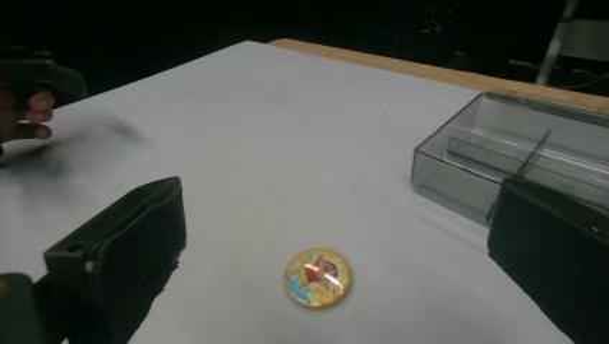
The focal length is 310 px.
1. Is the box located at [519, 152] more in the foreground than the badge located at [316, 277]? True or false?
False
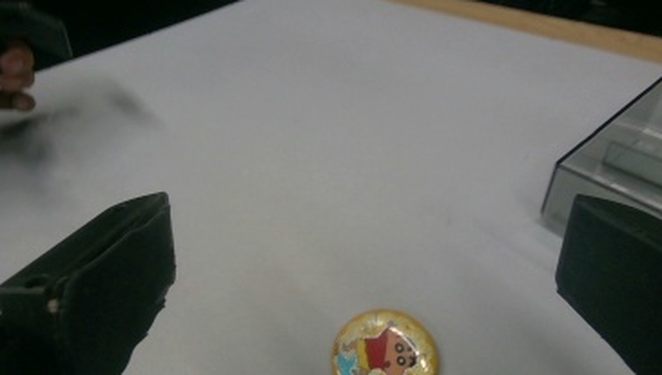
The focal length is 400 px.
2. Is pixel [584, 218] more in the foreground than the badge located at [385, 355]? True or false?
True
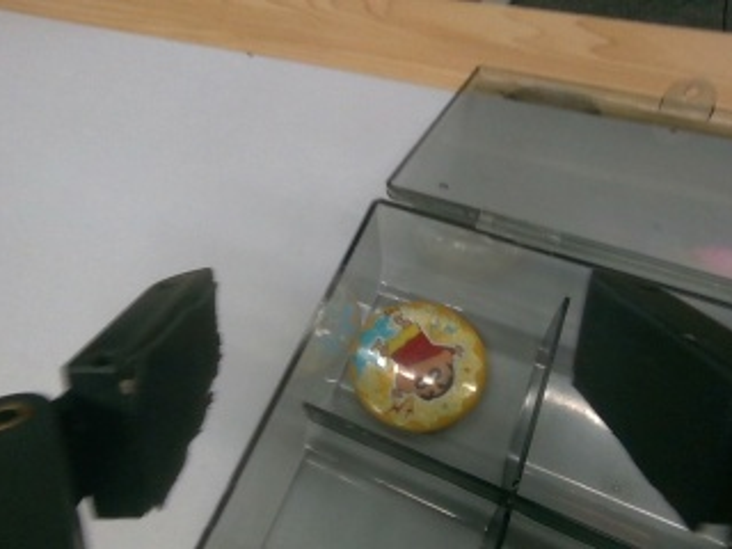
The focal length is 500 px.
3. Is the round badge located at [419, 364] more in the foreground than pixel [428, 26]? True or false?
True
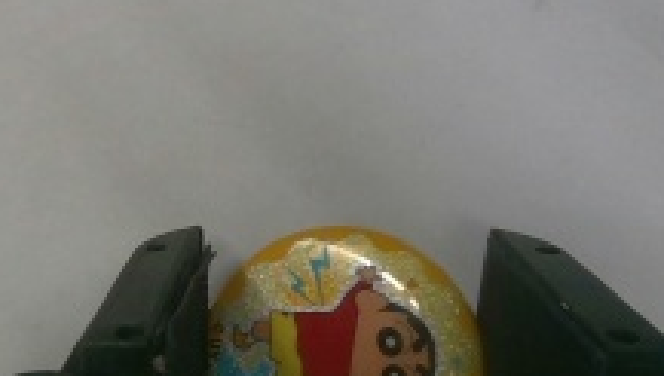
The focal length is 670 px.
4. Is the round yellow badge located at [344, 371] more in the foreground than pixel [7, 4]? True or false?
True
